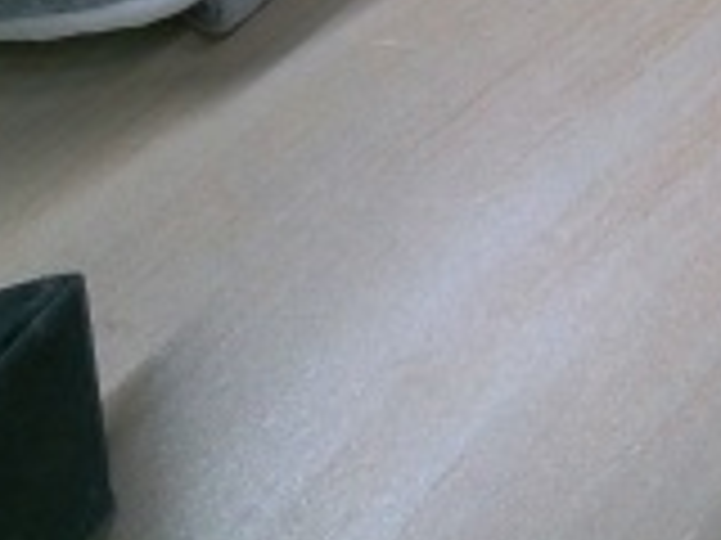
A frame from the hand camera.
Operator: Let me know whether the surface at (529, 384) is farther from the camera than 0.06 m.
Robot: Yes.
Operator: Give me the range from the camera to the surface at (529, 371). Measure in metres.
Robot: From where the picture was taken, the surface at (529, 371) is about 0.106 m away.
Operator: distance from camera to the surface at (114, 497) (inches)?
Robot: From the viewpoint of this photo, the surface at (114, 497) is 4.0 in away.
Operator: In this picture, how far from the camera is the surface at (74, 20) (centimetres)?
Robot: From where the picture was taken, the surface at (74, 20) is about 11.6 cm away.
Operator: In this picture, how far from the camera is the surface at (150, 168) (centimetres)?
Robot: From where the picture was taken, the surface at (150, 168) is about 12.0 cm away.
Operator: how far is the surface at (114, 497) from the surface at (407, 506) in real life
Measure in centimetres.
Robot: The straight-line distance between the surface at (407, 506) and the surface at (114, 497) is 3.0 cm.
